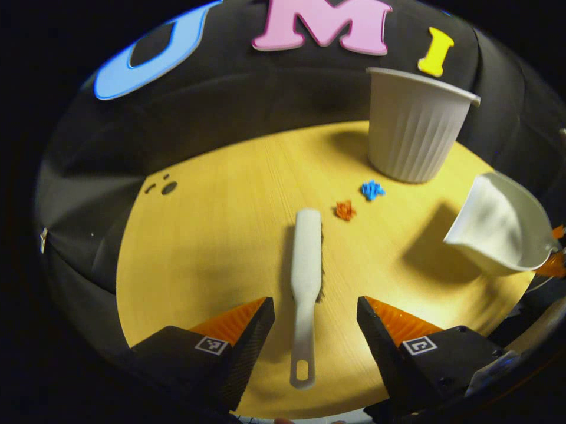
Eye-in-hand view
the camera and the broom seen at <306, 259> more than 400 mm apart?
no
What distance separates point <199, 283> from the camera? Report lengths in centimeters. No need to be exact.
27 cm
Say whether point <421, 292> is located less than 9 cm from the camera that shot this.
no
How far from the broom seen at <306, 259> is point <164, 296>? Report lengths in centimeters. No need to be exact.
27 cm
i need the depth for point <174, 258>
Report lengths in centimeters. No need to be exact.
31 cm
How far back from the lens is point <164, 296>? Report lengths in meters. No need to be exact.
0.26 m
